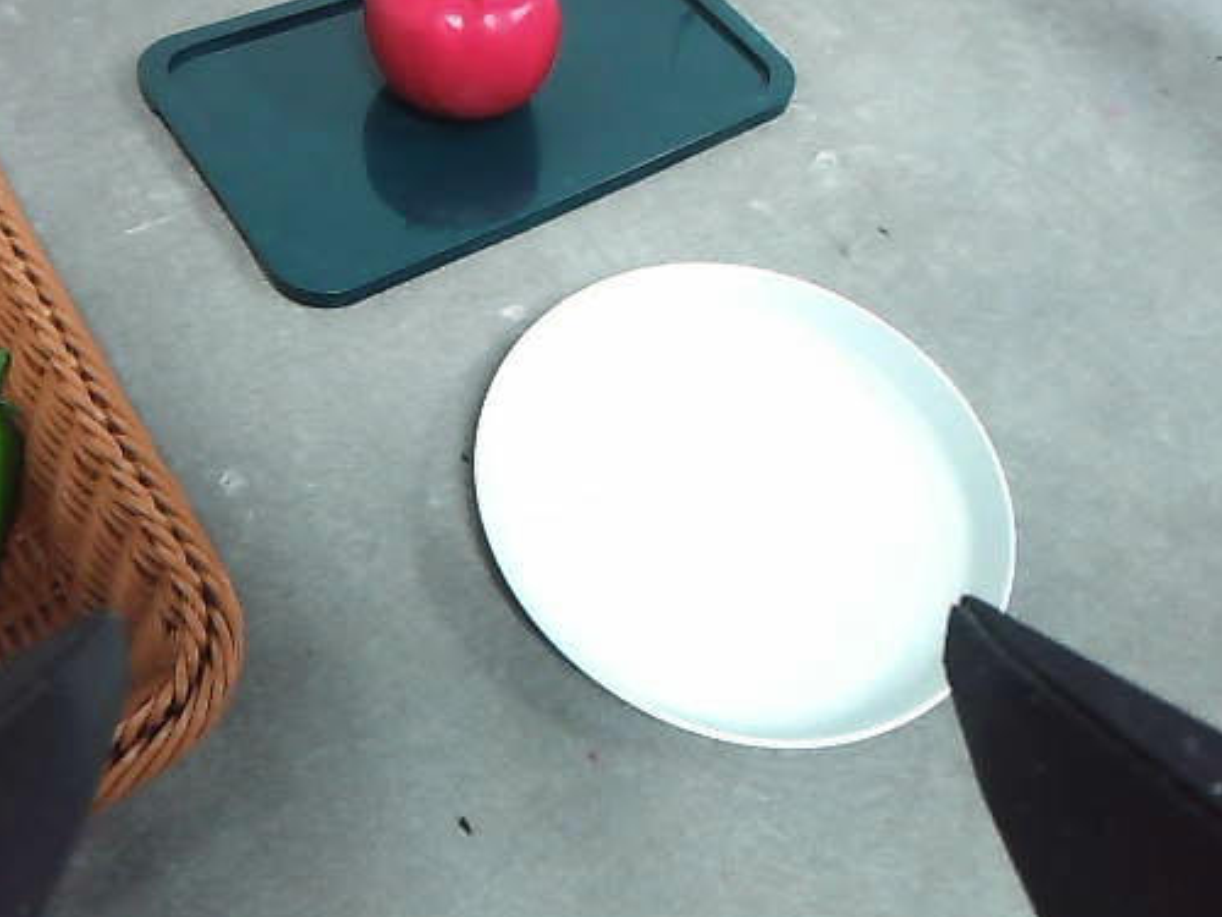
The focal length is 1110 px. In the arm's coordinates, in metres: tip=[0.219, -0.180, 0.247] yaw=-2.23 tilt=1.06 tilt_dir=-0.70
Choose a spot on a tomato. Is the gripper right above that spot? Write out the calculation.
Tomato: pixel (460, 20)
Going straight down, the gripper lands: below the image
Offset right in the image ≈ -0.022 m
Offset up in the image ≈ 0.328 m
Image right, in the arm's axes = (cos(yaw), sin(yaw)) = (cos(-2.23), sin(-2.23)) = (-0.612, -0.790)
Image up, in the arm's axes = (-sin(yaw), cos(yaw)) = (0.790, -0.612)
Move = offset right × image right + offset up × image up = -0.022 × (-0.612, -0.790) + 0.328 × (0.790, -0.612) = (0.273, -0.183) m
Target = tip + move = (0.219, -0.180) + (0.273, -0.183) = (0.492, -0.363) m
Distance to move = √(0.273² + (-0.183)²) = 0.329 m
Lined up (within 0.02 m)? 0.329 ≥ 0.02, so no
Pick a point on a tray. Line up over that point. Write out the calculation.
Tray: pixel (673, 72)
Going straight down, the gripper lands: below the image
Offset right in the image ≈ 0.076 m
Offset up in the image ≈ 0.385 m
Image right, in the arm's axes = (cos(yaw), sin(yaw)) = (cos(-2.23), sin(-2.23)) = (-0.612, -0.790)
Image up, in the arm's axes = (-sin(yaw), cos(yaw)) = (0.790, -0.612)
Move = offset right × image right + offset up × image up = 0.076 × (-0.612, -0.790) + 0.385 × (0.790, -0.612) = (0.258, -0.296) m
Target = tip + move = (0.219, -0.180) + (0.258, -0.296) = (0.477, -0.476) m
Distance to move = √(0.258² + (-0.296)²) = 0.393 m
Lined up before the move (within 0.02 m)? 0.393 ≥ 0.02, so no
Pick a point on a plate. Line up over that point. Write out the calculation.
Plate: pixel (548, 490)
Going straight down, the gripper lands: below the image
Offset right in the image ≈ 0.018 m
Offset up in the image ≈ 0.157 m
Image right, in the arm's axes = (cos(yaw), sin(yaw)) = (cos(-2.23), sin(-2.23)) = (-0.612, -0.790)
Image up, in the arm's axes = (-sin(yaw), cos(yaw)) = (0.790, -0.612)
Move = offset right × image right + offset up × image up = 0.018 × (-0.612, -0.790) + 0.157 × (0.790, -0.612) = (0.113, -0.110) m
Target = tip + move = (0.219, -0.180) + (0.113, -0.110) = (0.332, -0.290) m
Distance to move = √(0.113² + (-0.110)²) = 0.158 m
Lined up before the move (within 0.02 m)? 0.158 ≥ 0.02, so no
